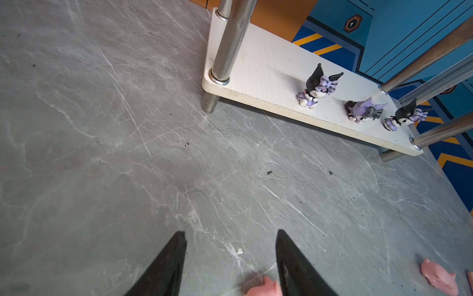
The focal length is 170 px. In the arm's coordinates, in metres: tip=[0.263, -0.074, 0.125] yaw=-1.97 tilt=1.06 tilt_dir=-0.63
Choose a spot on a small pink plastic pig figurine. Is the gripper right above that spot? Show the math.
Small pink plastic pig figurine: at (427, 268)
Spot straight below the gripper: (190, 247)
Gap right in the image ≈ 0.412 m
Gap up in the image ≈ -0.029 m
Image right, in the arm's axes = (cos(yaw), sin(yaw)) = (cos(-1.97), sin(-1.97)) = (-0.389, -0.921)
Image up, in the arm's axes = (-sin(yaw), cos(yaw)) = (0.921, -0.389)
Move = gap right · image right + gap up · image up = 0.412 · (-0.389, -0.921) + (-0.029) · (0.921, -0.389) = (-0.187, -0.368) m
Goal = tip + move = (0.263, -0.074) + (-0.187, -0.368) = (0.076, -0.442) m
Length of the move = √((-0.187)² + (-0.368)²) = 0.413 m
Lined up (within 0.02 m)? 0.413 ≥ 0.02, so no
